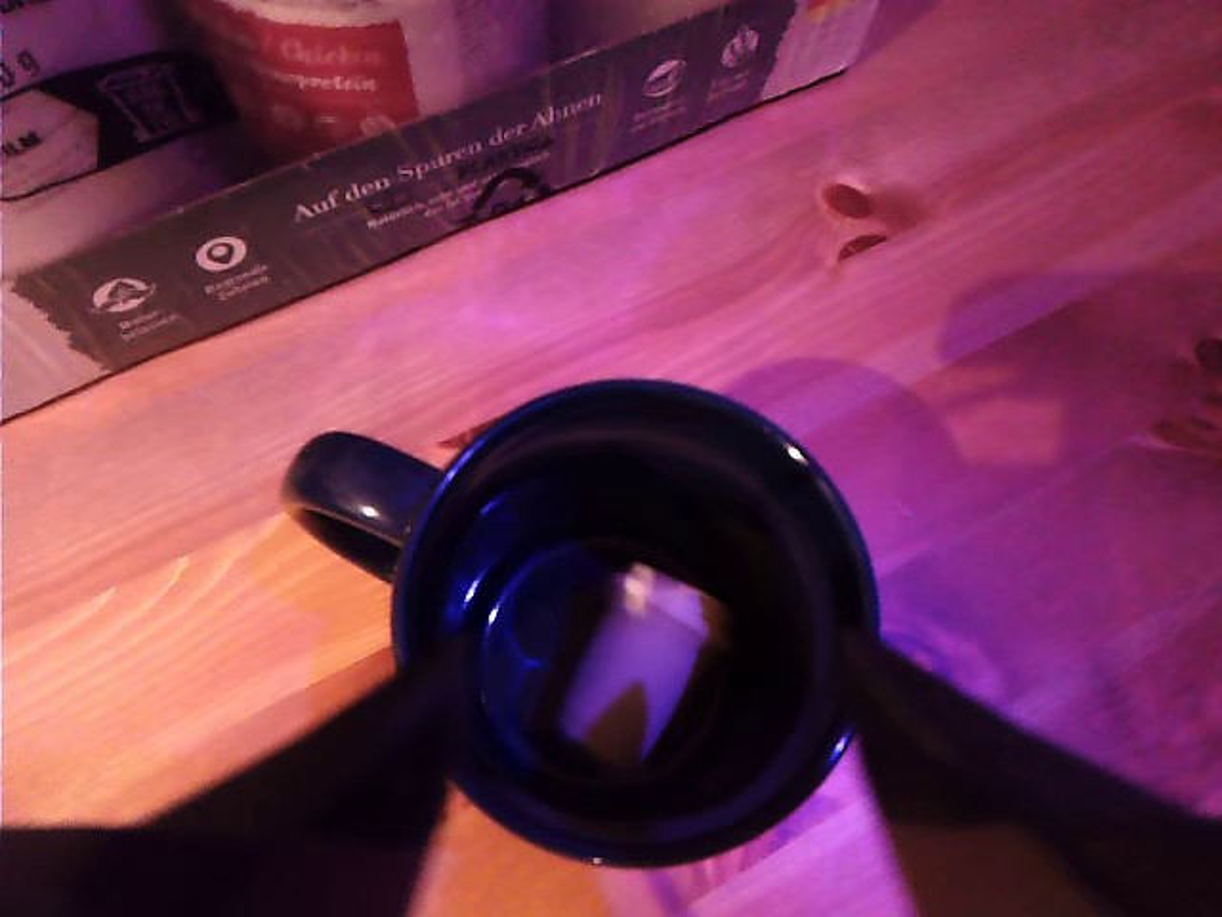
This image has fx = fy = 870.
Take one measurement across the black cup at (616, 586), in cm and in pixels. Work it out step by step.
Real span ≈ 7.9 cm
Edge pixels: (510, 415), (767, 829)
Span in the image = sqrt((767 - 510)^2 + (829 - 415)^2) = 487 px
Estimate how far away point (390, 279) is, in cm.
26.5
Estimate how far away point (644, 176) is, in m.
0.285
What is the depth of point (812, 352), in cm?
26.8
